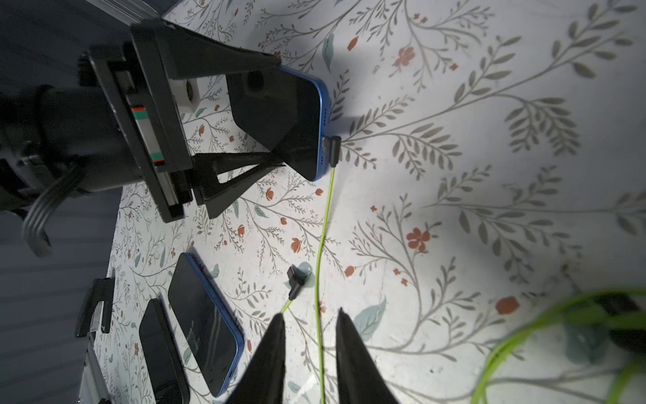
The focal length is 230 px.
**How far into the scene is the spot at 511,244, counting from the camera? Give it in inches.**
In camera coordinates, the spot at 511,244 has a depth of 4.3 inches.

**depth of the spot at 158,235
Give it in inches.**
The depth of the spot at 158,235 is 14.3 inches.

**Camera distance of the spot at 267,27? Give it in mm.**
Seen from the camera, the spot at 267,27 lies at a depth of 249 millimeters.

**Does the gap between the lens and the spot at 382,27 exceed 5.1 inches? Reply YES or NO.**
YES

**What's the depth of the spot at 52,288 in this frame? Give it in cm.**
The spot at 52,288 lies at roughly 48.9 centimeters from the camera.

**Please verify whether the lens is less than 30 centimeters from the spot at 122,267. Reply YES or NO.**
NO

